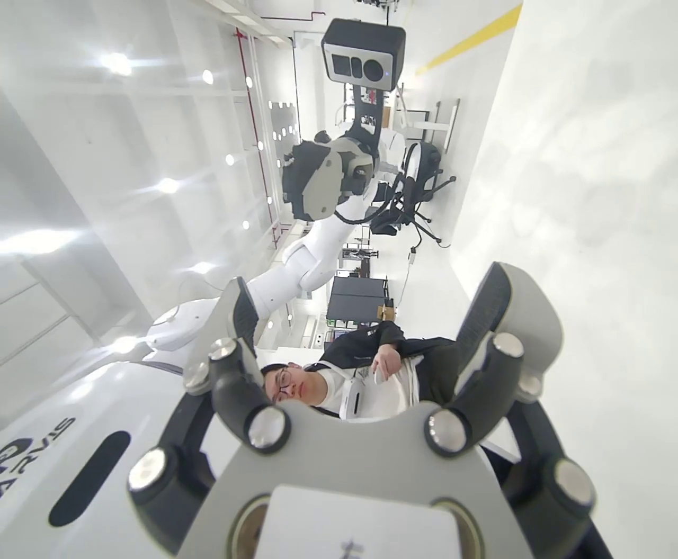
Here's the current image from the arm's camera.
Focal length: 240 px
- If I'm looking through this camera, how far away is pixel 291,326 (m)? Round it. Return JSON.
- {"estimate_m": 6.0}
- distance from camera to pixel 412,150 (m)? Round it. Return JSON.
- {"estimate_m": 2.9}
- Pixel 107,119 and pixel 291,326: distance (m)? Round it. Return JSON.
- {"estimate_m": 4.8}
